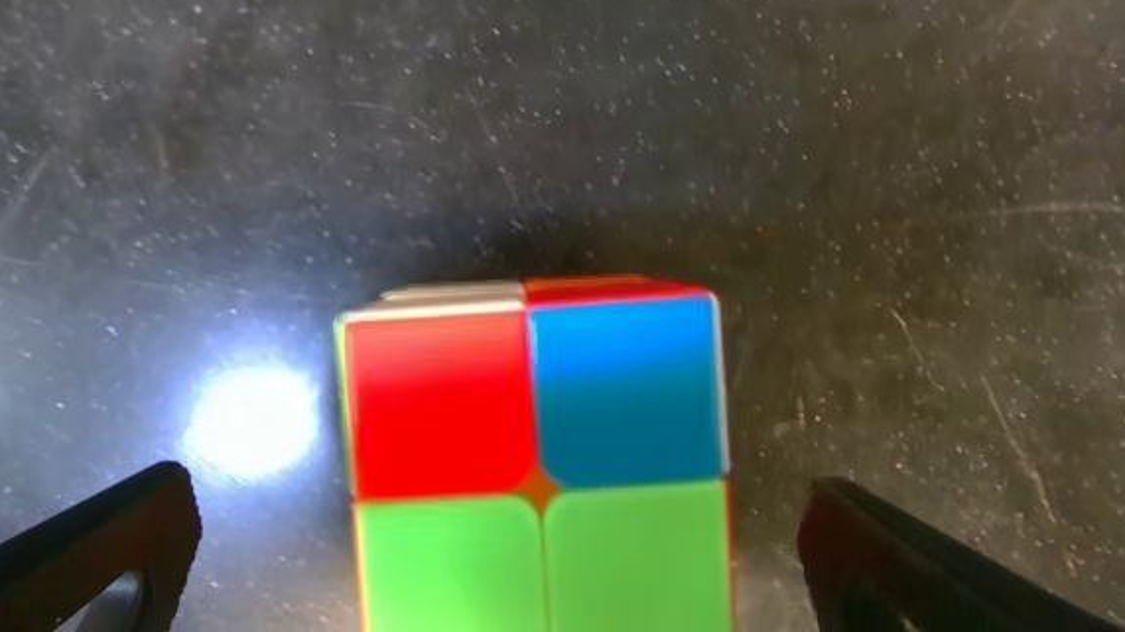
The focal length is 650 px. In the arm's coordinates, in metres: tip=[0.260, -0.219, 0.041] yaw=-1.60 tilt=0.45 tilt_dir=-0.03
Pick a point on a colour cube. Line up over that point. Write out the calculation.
Colour cube: at (532, 455)
Spot straight below the gripper: (501, 481)
Gap right in the image ≈ 0.004 m
Gap up in the image ≈ 0.008 m
Image right, in the arm's axes = (cos(yaw), sin(yaw)) = (cos(-1.60), sin(-1.60)) = (-0.029, -1.000)
Image up, in the arm's axes = (-sin(yaw), cos(yaw)) = (1.000, -0.029)
Move = gap right × image right + gap up × image up = 0.004 × (-0.029, -1.000) + 0.008 × (1.000, -0.029) = (0.008, -0.004) m
Target = tip + move = (0.260, -0.219) + (0.008, -0.004) = (0.268, -0.223) m
Distance to move = √(0.008² + (-0.004)²) = 0.009 m
Lined up before the move (within 0.02 m)? 0.009 < 0.02, so yes
